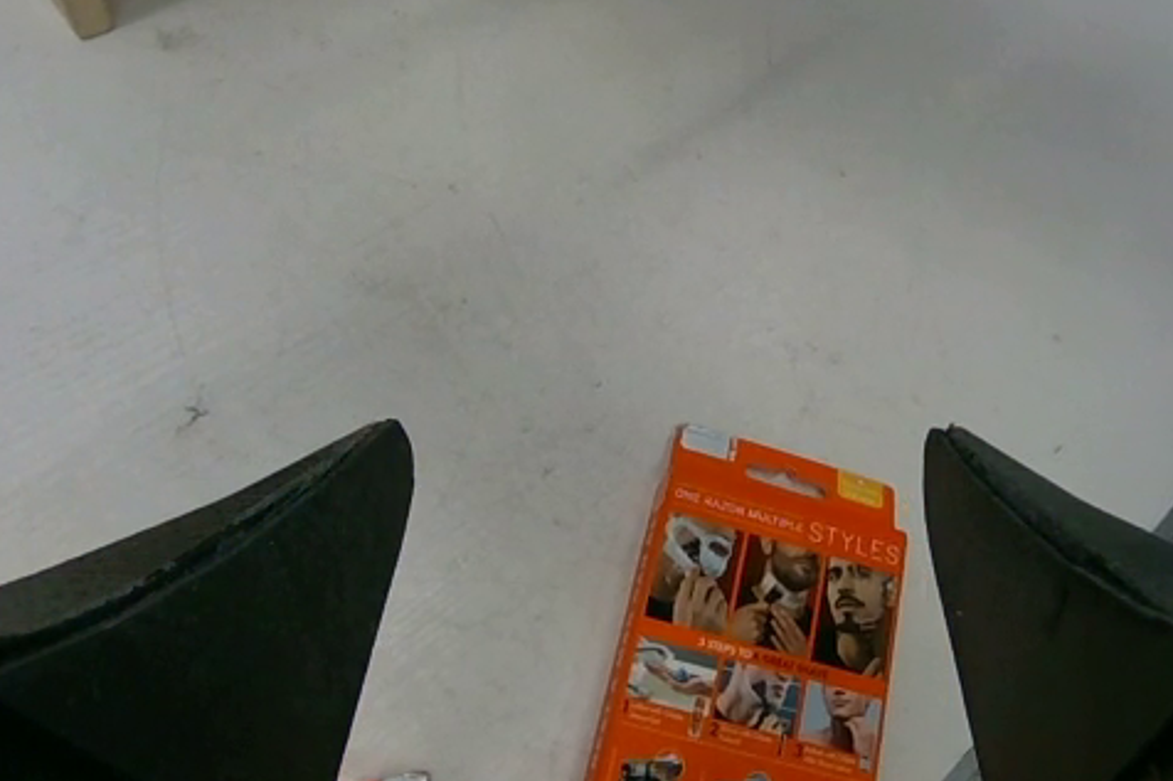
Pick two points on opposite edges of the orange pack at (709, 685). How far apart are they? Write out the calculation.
Real size ≈ 9.9 cm
Opposite edges: (615, 665), (881, 722)
Size in the image = √((881 − 615)² + (722 − 665)²) = 272 px
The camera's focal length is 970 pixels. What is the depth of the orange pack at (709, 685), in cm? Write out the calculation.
Distance = focal length × real size / size in the image = 970 × 9.9 / 272 = 35.3 cm
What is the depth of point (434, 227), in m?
0.409
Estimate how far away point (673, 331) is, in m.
0.419
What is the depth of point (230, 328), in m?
0.371
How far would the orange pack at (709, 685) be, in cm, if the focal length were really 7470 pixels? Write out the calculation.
Distance = focal length × real size / size in the image = 7470 × 9.9 / 272 = 271.9 cm
